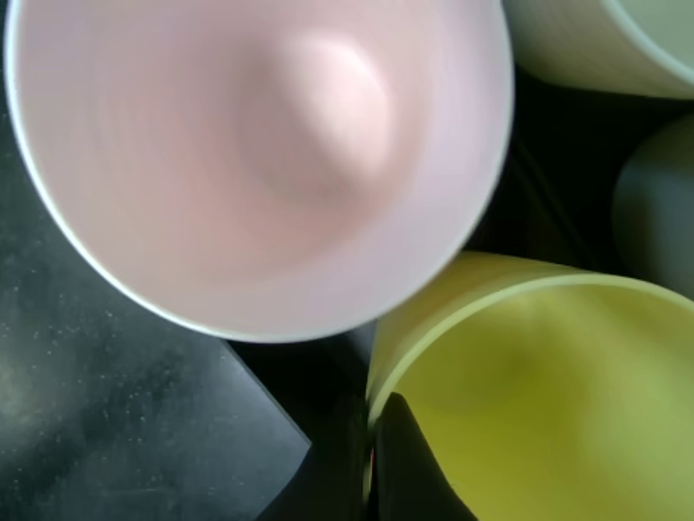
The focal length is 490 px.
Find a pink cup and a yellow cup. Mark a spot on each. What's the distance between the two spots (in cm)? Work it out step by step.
Pink cup: pixel (255, 152), depth ~ 14.6 cm
Yellow cup: pixel (582, 395), depth ~ 14.4 cm
Offset in the image plane ~ 12.0 cm
Depth offset = 14.6 - 14.4 = 0.2 cm
Straight-line distance = sqrt(offset in the image plane**2 + depth offset**2) = sqrt(12.0**2 + 0.2**2) = 12.0 cm
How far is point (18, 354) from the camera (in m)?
0.179
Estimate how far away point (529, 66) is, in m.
0.135
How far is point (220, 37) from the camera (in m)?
0.128
